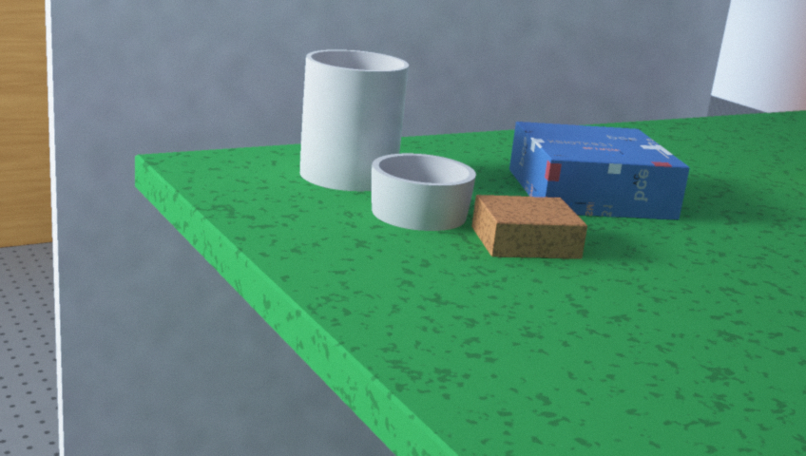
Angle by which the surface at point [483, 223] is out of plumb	0 degrees
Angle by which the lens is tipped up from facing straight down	70 degrees
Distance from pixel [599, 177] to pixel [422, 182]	6.0 in
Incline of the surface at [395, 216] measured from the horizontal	83 degrees
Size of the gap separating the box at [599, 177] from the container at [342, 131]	4.2 in
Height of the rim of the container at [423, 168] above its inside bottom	1.3 in
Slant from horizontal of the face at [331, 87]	90 degrees
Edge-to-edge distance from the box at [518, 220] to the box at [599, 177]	1.3 in
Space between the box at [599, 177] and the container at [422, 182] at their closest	2.4 in
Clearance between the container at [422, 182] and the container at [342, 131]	0.7 in
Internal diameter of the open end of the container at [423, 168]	2.6 in
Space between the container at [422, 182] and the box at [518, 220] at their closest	0.2 in
